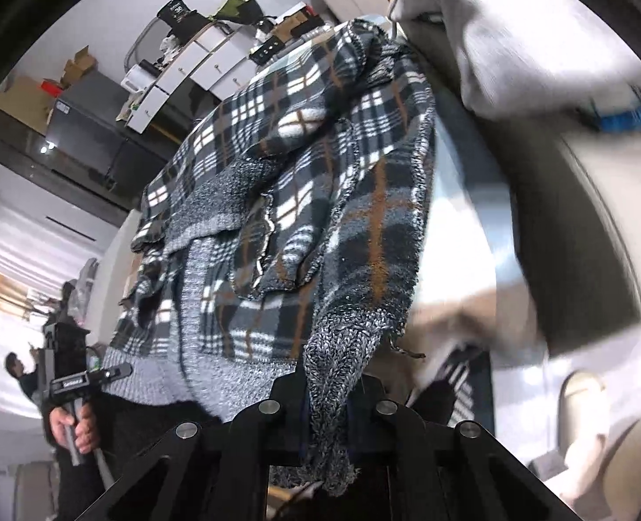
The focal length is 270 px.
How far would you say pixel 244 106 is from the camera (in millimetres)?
294

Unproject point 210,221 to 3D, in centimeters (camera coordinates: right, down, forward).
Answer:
(-11.6, -4.2, 27.0)

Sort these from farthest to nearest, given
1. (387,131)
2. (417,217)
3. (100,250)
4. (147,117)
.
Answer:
1. (100,250)
2. (147,117)
3. (387,131)
4. (417,217)

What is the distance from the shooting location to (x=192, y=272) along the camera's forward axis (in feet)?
0.883

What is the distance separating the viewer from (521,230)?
0.129 m

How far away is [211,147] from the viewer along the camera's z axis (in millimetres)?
313

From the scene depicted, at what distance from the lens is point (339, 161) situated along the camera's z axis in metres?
0.215

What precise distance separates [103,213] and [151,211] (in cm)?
263.3

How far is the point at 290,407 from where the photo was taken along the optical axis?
78mm

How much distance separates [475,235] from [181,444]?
0.565ft

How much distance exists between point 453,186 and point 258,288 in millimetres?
160

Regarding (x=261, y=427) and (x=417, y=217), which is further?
(x=417, y=217)

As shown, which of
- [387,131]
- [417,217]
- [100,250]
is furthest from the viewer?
[100,250]

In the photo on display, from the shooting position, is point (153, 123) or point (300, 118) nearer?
point (300, 118)

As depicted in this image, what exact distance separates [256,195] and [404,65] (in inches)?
7.85

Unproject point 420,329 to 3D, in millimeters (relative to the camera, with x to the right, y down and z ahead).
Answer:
(56, 38, 142)

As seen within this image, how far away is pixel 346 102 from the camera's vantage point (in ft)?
0.771

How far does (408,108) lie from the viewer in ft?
0.616

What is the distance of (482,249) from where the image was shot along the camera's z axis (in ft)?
0.456

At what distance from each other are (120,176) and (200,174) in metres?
2.174

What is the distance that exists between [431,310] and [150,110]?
1.921m

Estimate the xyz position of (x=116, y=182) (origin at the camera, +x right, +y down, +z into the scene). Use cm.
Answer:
(-175.4, -71.1, 180.6)

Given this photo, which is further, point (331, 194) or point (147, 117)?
point (147, 117)
